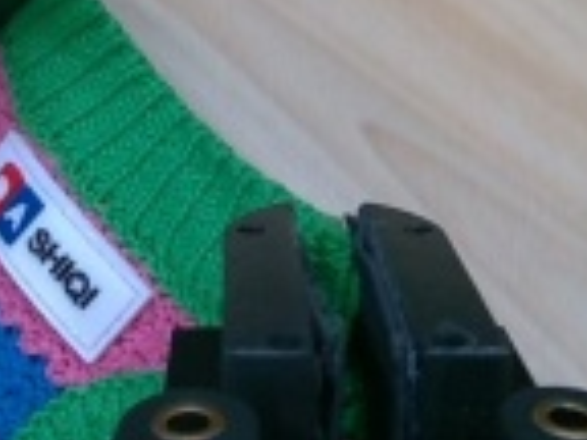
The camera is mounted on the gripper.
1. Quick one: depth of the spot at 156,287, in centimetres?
12.2 centimetres
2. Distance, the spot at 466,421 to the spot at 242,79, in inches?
5.1 inches
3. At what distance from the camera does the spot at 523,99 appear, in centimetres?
19.2 centimetres
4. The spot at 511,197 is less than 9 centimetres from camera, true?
no
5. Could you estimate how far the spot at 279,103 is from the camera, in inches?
7.5 inches
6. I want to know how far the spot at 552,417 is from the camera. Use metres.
0.071 metres
